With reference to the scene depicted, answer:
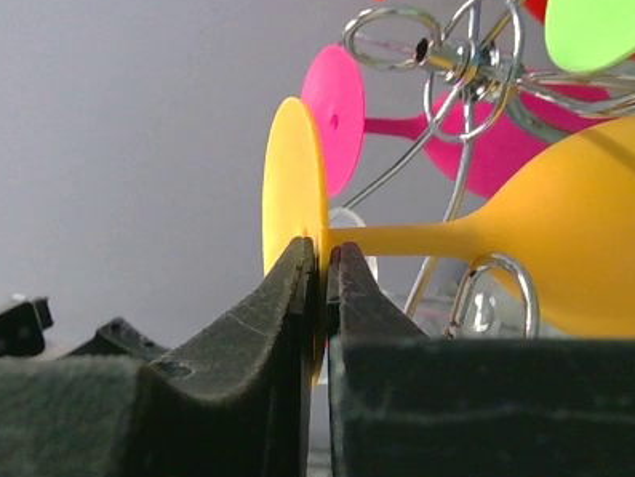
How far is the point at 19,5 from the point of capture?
563mm

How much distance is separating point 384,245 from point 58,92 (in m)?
0.54

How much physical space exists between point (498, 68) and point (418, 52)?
30 mm

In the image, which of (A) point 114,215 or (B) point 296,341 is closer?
(B) point 296,341

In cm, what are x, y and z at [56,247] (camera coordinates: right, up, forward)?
(-27.8, -0.8, 69.1)

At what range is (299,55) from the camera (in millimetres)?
634

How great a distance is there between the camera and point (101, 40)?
0.59 metres

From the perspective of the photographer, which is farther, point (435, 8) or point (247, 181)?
point (247, 181)

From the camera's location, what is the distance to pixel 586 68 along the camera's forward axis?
4.94 inches

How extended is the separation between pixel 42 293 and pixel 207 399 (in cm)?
73.6

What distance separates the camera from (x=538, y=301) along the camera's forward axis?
16.9 cm

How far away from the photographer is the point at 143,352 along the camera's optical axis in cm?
43.1

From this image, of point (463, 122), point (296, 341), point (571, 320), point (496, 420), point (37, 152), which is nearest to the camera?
point (496, 420)

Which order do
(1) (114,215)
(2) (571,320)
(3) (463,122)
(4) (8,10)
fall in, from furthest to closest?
1. (1) (114,215)
2. (4) (8,10)
3. (3) (463,122)
4. (2) (571,320)

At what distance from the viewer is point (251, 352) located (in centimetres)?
8.3

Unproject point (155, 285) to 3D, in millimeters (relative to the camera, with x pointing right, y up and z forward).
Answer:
(-183, -52, 737)

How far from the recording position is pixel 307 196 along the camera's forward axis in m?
0.15

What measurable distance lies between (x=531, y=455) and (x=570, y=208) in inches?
5.47

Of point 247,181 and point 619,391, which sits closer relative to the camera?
point 619,391

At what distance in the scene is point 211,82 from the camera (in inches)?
24.83

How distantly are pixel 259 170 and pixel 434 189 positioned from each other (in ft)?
0.69

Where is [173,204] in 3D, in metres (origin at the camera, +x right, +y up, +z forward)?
(-0.155, 0.038, 0.690)

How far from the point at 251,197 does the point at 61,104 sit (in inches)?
8.46
